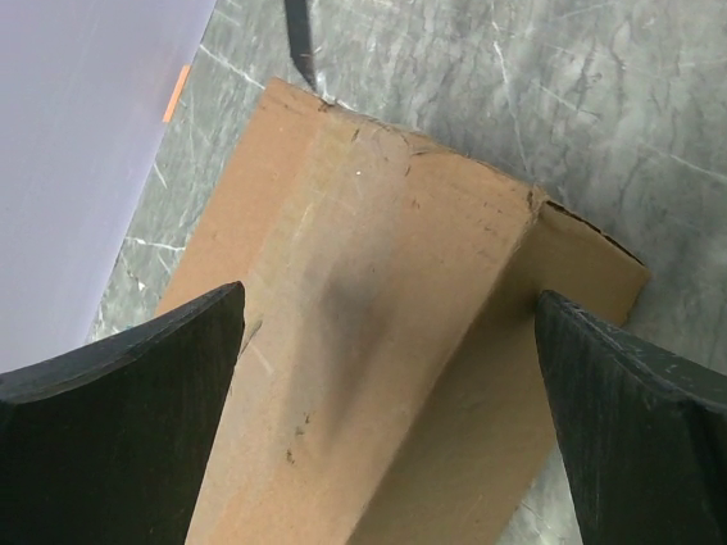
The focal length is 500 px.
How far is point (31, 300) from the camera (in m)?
0.565
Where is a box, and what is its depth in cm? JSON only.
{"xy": [386, 416], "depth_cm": 14.1}
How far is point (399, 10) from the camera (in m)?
0.361
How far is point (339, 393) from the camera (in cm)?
15.4
